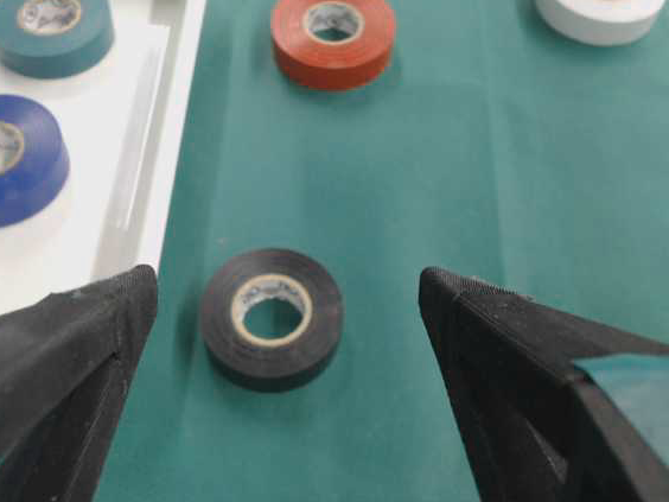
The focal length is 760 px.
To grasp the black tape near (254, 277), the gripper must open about 64 millimeters.
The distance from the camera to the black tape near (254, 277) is 353 millimeters.
